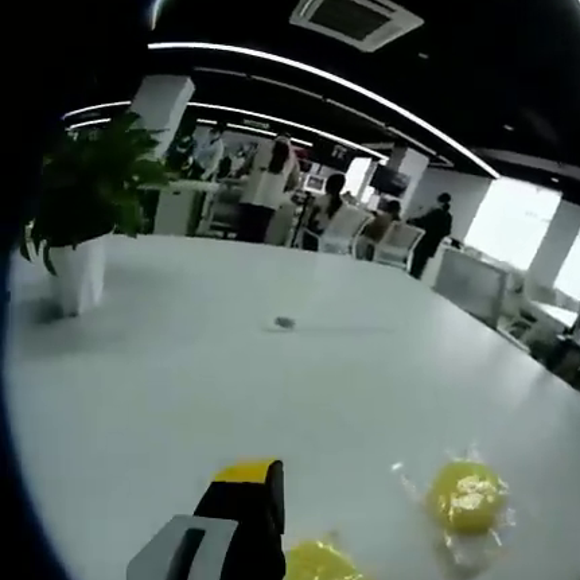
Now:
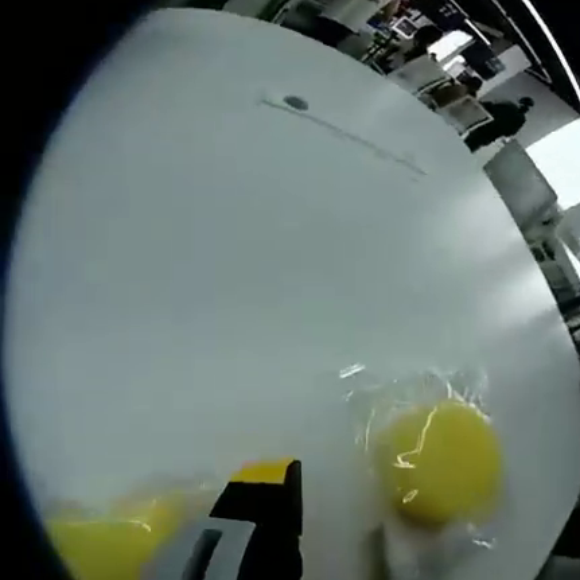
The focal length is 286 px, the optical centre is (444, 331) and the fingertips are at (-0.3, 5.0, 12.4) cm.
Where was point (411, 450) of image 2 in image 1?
[450, 491]
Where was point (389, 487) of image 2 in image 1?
[443, 520]
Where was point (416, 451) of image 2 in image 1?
[454, 490]
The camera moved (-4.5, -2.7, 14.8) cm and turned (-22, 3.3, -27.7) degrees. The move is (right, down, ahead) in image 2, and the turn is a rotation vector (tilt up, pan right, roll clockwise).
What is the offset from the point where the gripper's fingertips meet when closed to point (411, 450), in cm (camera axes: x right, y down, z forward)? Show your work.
In image 1: (450, 491)
Lens distortion: too large to triangulate
Depth by eye ≈ 14.9 cm
Right of the camera ≈ -1.9 cm
Down from the camera ≈ 6.7 cm
Offset = (right, down, depth) - fingertips = (-1.9, 6.7, 14.9) - (-0.3, 5.0, 12.4) = (-1.6, 1.7, 2.5) cm
Would closing now pinch that exact spot? no
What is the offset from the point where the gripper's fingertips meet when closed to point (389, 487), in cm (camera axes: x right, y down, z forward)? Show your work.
In image 1: (443, 520)
Lens distortion: too large to triangulate
Depth by eye ≈ 13.5 cm
Right of the camera ≈ -3.0 cm
Down from the camera ≈ 8.4 cm
Offset = (right, down, depth) - fingertips = (-3.0, 8.4, 13.5) - (-0.3, 5.0, 12.4) = (-2.7, 3.4, 1.1) cm
Would closing now pinch that exact spot? no
